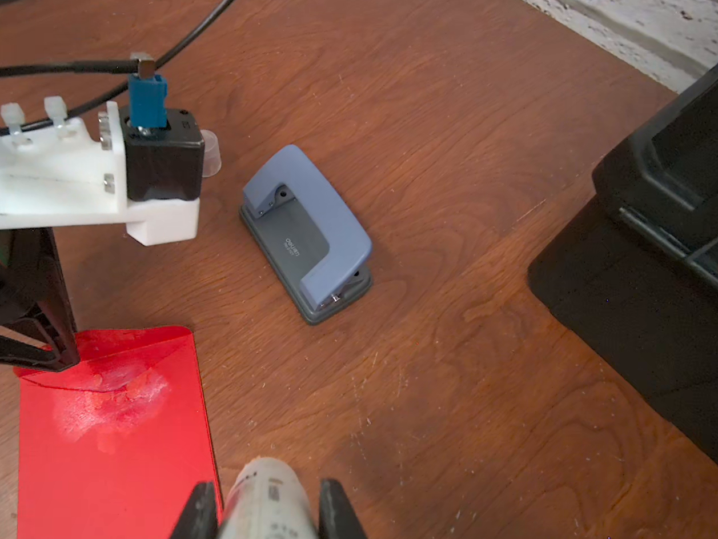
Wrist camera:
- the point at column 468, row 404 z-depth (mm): 259
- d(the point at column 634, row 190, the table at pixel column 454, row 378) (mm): 130
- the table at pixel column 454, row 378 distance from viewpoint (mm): 266
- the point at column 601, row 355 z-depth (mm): 292
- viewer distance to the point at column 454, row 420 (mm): 252
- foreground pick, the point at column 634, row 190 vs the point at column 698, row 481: point at column 634, row 190
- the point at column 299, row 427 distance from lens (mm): 227
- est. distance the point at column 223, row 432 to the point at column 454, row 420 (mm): 142
